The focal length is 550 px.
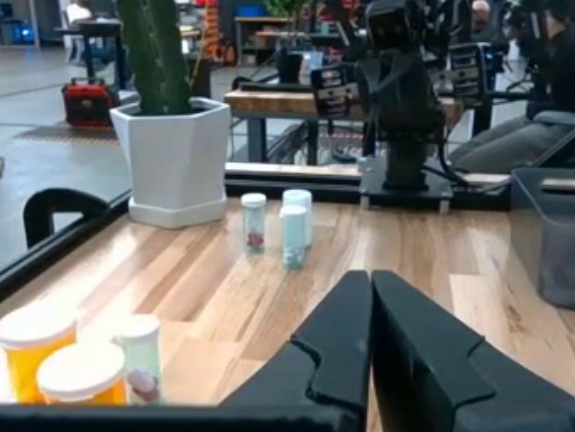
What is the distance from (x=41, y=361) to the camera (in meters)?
0.35

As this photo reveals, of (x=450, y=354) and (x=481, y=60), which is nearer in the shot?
(x=450, y=354)

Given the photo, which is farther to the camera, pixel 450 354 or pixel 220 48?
pixel 220 48

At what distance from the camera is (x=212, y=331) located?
47.3cm

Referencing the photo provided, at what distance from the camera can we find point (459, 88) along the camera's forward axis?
0.57 meters

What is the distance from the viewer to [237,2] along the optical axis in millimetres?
4433

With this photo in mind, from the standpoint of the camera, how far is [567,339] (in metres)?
0.45

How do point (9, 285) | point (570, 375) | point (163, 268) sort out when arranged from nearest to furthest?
point (570, 375)
point (9, 285)
point (163, 268)

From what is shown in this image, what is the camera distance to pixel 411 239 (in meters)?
0.65

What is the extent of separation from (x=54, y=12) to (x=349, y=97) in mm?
4995

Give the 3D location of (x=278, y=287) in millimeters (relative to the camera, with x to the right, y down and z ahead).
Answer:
(-8, 70, 547)

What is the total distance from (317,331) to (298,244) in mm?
502

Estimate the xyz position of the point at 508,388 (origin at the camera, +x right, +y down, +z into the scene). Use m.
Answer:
(0.025, 0.020, 0.061)

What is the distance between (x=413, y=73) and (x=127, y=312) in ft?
1.28

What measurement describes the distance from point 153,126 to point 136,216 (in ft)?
0.42

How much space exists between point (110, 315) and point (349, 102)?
0.36m

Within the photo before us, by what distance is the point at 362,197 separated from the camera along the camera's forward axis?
75.9 cm

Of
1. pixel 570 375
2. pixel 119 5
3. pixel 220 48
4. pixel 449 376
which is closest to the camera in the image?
pixel 449 376

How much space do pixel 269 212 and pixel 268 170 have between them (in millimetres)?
140

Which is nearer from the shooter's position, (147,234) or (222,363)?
(222,363)

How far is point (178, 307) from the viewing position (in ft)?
1.68

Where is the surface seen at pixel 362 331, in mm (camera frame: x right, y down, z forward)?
(11, 16, 77)

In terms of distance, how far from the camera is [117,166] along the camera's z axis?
4.16m
